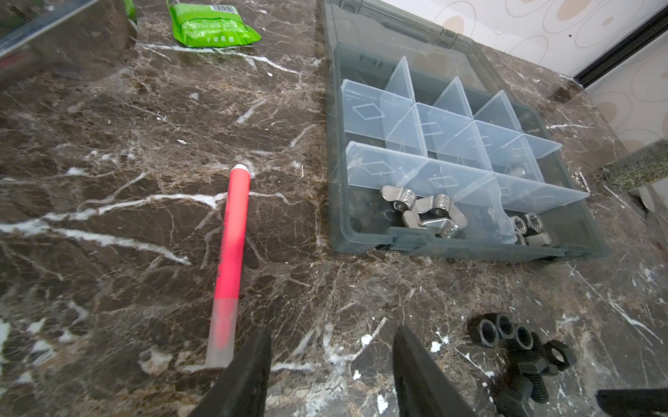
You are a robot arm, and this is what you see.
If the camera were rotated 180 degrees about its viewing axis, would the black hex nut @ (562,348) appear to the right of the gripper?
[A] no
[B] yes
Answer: A
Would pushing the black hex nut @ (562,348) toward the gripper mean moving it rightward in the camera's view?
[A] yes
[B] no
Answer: B
